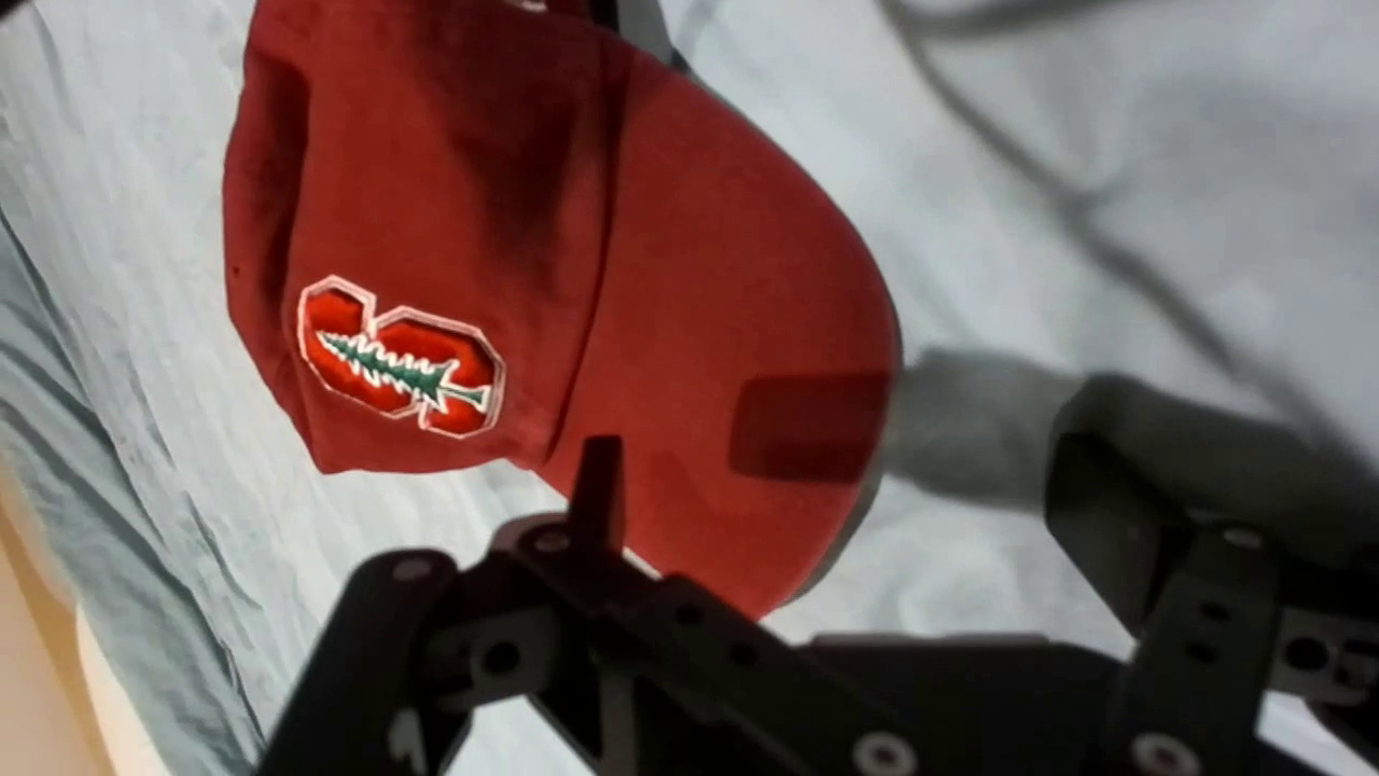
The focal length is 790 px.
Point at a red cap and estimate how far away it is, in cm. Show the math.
Pixel: (543, 265)
Opposite edges: (487, 460), (627, 44)
Span in pixels = sqrt((627 - 487)**2 + (460 - 44)**2) = 439 px
Physical span ~ 11.2 cm
Depth = focal length * physical span / span in pixels = 790 * 11.2 / 439 = 20.2 cm
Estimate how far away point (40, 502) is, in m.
1.101
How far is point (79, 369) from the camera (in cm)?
120.6
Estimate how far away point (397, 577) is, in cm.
10.4
